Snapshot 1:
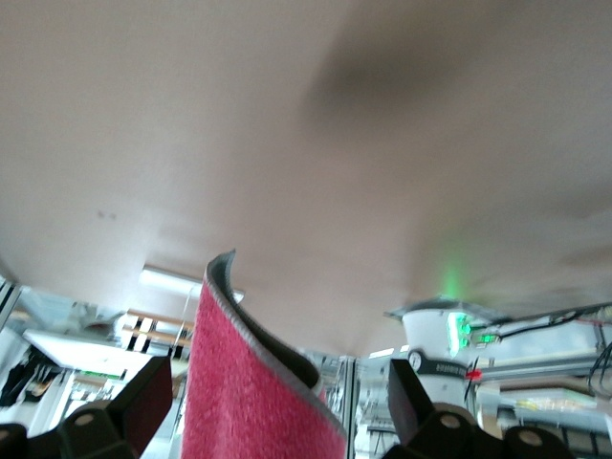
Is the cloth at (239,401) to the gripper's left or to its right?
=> left
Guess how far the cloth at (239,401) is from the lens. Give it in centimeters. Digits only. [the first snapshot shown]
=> 17.0
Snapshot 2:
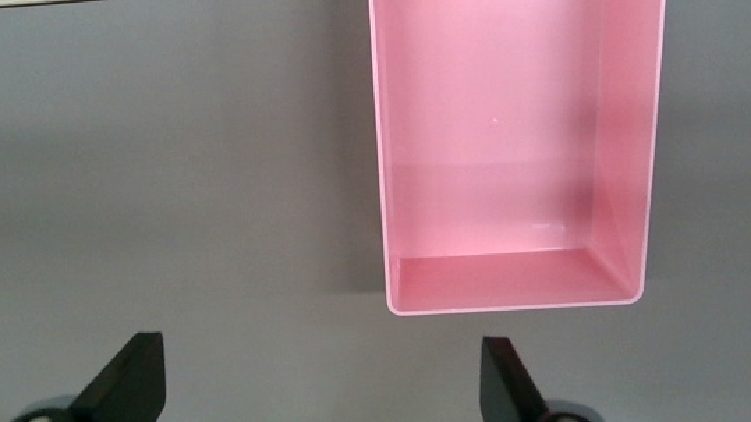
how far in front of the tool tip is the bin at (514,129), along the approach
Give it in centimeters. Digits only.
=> 40.6
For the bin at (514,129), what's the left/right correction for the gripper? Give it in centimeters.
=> right 17.2
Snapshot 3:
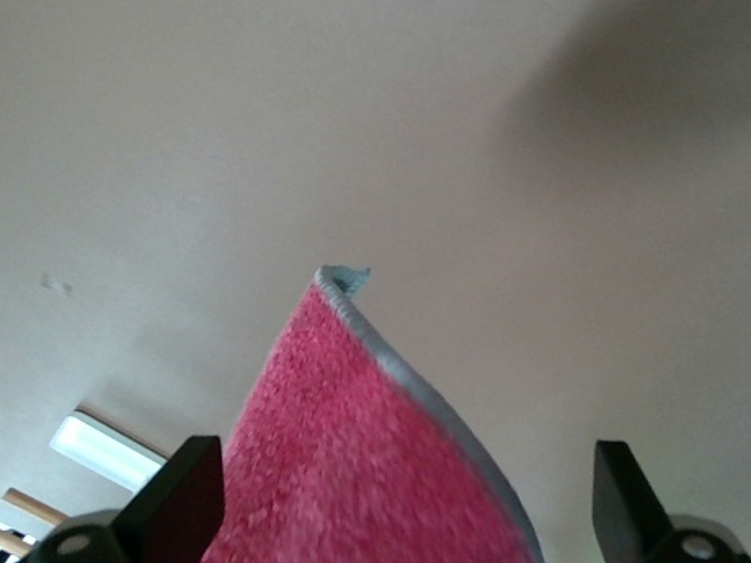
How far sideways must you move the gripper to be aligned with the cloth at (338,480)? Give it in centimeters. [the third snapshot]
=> left 2.0
